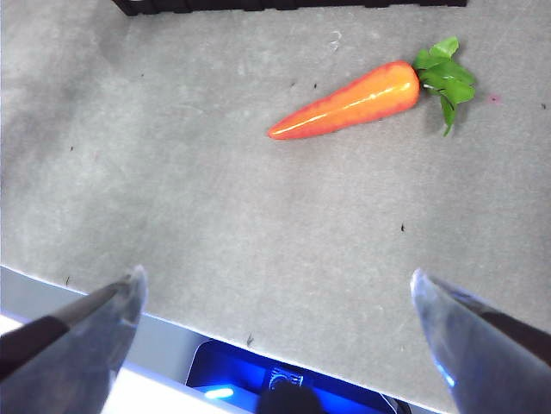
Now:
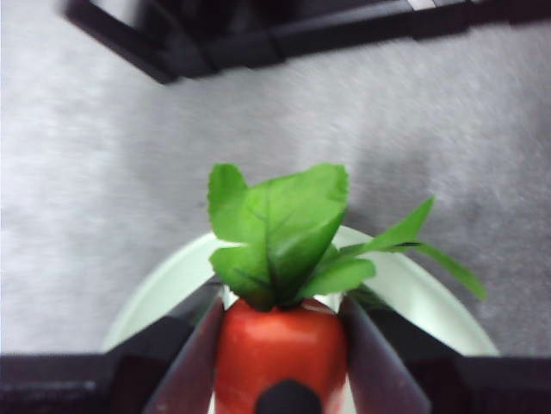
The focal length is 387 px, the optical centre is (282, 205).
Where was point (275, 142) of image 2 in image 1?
[182, 49]
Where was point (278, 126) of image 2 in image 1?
[184, 42]
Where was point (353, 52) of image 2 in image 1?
[222, 12]
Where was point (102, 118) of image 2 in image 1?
[90, 30]
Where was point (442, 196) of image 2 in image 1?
[242, 74]
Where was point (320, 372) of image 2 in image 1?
on the gripper
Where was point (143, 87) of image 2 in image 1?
[117, 16]
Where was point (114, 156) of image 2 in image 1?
[96, 51]
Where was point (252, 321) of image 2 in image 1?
moved
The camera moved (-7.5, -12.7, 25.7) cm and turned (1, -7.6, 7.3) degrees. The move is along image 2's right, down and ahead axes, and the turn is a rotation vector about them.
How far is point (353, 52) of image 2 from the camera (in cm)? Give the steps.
Same point in image 1: (222, 12)
Lens distortion: small
Corrected for the turn = (222, 12) rotated by (-1, 7.6, -7.3) degrees = (251, 29)
Shift in x = 251 - 353 = -102 px
Pixels from centre = 251 - 282 = -31 px
Depth = (focal length * move right - pixels from centre * move ahead) / shift = (387 * (-7.5) - (-31) * 25.7) / (-102) = (-2902.5 - (-796.7)) / (-102) = -2105.8 / (-102) = 20.6 cm
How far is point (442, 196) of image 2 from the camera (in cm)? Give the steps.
Same point in image 1: (242, 74)
Lens distortion: small
Corrected for the turn = (242, 74) rotated by (-1, 7.6, -7.3) degrees = (278, 85)
Shift in x = 278 - 442 = -164 px
Pixels from centre = 278 - 282 = -4 px
Depth = (focal length * move right - pixels from centre * move ahead) / shift = (387 * (-7.5) - (-4) * 25.7) / (-164) = (-2902.5 - (-102.8)) / (-164) = -2799.7 / (-164) = 17.1 cm
